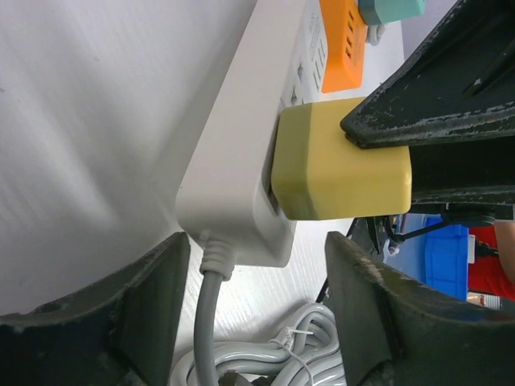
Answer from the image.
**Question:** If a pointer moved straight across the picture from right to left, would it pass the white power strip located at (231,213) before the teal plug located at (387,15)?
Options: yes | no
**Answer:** no

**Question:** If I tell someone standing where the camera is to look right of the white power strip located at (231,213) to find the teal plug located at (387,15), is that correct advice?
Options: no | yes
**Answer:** yes

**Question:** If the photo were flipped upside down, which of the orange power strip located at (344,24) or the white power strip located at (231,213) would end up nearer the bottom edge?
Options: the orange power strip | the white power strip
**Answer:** the orange power strip

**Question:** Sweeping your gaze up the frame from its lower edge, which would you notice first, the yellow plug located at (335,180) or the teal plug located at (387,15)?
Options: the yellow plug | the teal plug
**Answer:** the yellow plug

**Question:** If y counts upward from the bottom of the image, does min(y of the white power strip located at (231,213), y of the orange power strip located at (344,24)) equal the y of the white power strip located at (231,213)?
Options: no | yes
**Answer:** yes

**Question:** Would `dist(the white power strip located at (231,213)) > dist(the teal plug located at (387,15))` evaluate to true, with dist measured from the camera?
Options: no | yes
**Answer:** no

